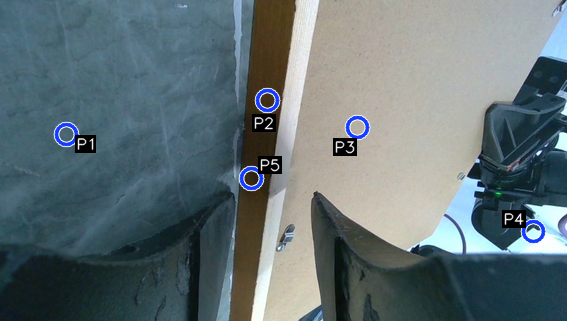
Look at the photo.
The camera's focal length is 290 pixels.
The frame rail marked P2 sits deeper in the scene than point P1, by 44 mm.
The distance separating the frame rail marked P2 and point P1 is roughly 72 mm.
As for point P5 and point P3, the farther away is point P3.
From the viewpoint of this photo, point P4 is 389 mm away.
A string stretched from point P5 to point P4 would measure 441 mm.
